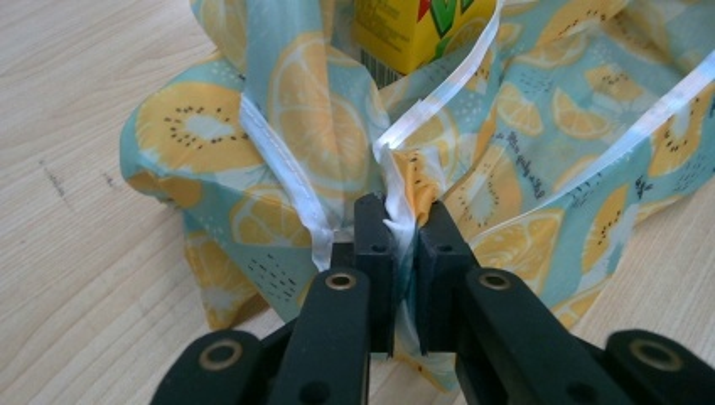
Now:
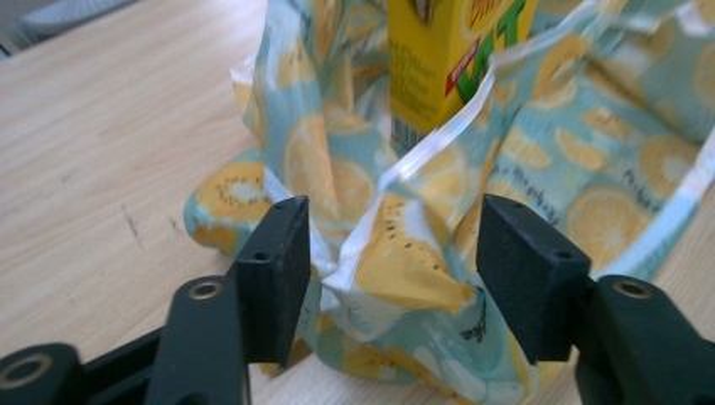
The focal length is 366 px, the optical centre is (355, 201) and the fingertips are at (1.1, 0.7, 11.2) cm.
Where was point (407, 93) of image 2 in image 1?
[375, 18]
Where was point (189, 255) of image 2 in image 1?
[132, 215]
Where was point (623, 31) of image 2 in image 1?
out of view
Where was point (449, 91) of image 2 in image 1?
[422, 16]
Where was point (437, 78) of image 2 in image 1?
[409, 0]
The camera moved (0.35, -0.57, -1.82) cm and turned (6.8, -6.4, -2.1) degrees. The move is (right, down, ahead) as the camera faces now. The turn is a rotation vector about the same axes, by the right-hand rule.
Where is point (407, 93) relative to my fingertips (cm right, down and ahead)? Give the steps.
In image 1: (375, 18)
Lens distortion: small
Without the rotation = (375, 18) rotated by (-6.8, 6.4, 2.1) degrees = (420, 69)
Disparity in y = 69 − 93 = -24 px
Pixels from centre = 69 − 201 = -132 px
Depth = (focal length × move down − pixels from centre × move ahead) ÷ disparity = (366 × (-0.57) − (-132) × (-1.82)) ÷ (-24) = (-208.62 − 240.24) ÷ (-24) = -448.86 ÷ (-24) = 18.7 cm
Right of the camera = (x − centre x) × depth ÷ focal length = (407 − 355) × 18.7 ÷ 366 = 2.7 cm
Down from the camera = (y − centre y) × depth ÷ focal length = (93 − 201) × 18.7 ÷ 366 = -5.5 cm
From the fingertips = (right, down, depth) − fingertips = (2.7, -5.5, 18.7) − (1.1, 0.7, 11.2) = (1.6, -6.2, 7.5) cm
Between the fingers? no
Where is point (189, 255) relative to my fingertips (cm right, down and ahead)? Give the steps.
In image 1: (132, 215)
Lens distortion: small
Without the rotation = (132, 215) rotated by (-6.8, 6.4, 2.1) degrees = (182, 250)
Disparity in x = 182 − 189 = -7 px, too small to triangulate
Estimated depth ≈ 20.4 cm
Right of the camera = (x − centre x) × depth ÷ focal length = (189 − 355) × 20.4 ÷ 366 = -9.3 cm
Down from the camera = (y − centre y) × depth ÷ focal length = (255 − 201) × 20.4 ÷ 366 = 3.0 cm
From the fingertips = (right, down, depth) − fingertips = (-9.3, 3.0, 20.4) − (1.1, 0.7, 11.2) = (-10.4, 2.3, 9.2) cm
Between the fingers? no
